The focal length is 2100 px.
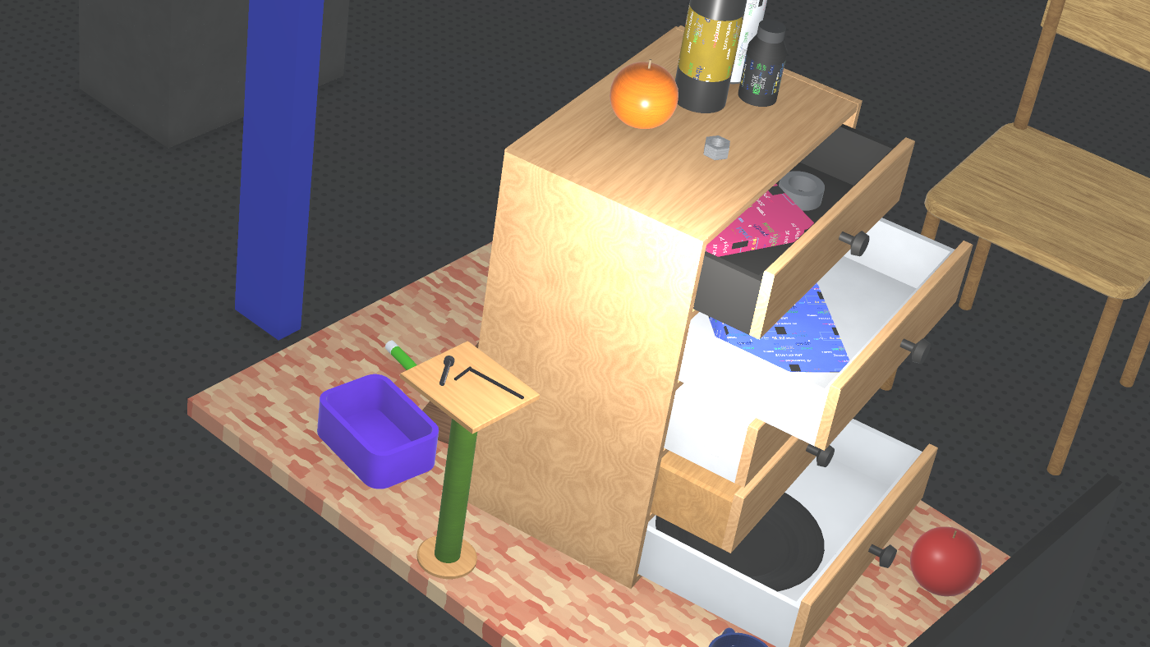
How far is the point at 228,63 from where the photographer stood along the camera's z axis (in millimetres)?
4629

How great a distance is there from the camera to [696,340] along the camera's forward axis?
2.184 m

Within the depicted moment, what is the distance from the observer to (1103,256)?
392.2 cm

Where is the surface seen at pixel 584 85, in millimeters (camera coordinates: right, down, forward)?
(23, -575, 5080)

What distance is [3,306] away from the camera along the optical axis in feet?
13.452

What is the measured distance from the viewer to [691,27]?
2251 millimetres

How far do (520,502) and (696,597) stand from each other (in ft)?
0.756

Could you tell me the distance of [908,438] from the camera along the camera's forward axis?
13.620 ft

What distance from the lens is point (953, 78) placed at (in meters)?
5.360

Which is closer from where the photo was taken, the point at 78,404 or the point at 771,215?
the point at 771,215

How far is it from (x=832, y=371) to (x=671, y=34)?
468 mm

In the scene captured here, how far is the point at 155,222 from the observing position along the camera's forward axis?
439.1 cm

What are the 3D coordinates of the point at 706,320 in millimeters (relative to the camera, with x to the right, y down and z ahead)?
(145, -3, 2310)

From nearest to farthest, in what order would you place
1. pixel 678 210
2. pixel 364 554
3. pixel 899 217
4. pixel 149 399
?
pixel 678 210 < pixel 364 554 < pixel 149 399 < pixel 899 217

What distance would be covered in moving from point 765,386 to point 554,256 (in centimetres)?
26.1

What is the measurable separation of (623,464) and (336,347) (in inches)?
20.60

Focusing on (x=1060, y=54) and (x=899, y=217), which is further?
(x=1060, y=54)
